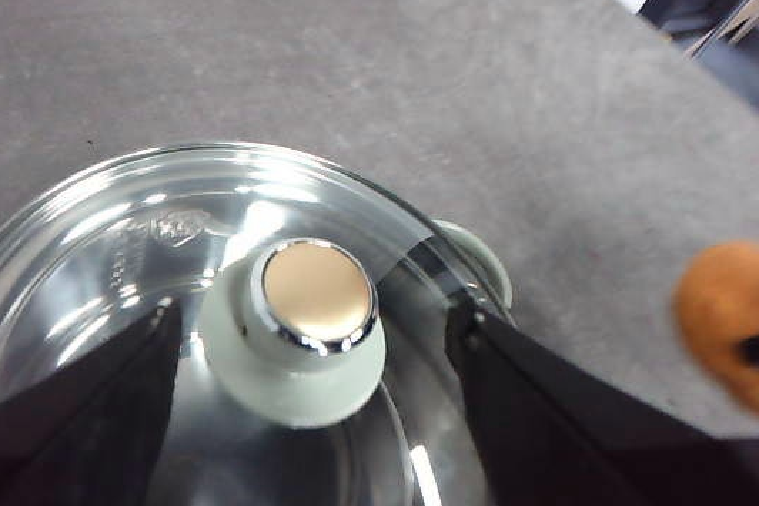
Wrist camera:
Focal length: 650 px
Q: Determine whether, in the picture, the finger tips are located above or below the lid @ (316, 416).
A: Above
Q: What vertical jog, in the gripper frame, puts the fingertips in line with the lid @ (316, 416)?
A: Down by 7.6 centimeters
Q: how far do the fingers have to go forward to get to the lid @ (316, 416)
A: About 6.2 centimeters
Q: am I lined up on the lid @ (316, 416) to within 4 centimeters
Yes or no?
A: No
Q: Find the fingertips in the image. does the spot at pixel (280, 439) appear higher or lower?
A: Lower
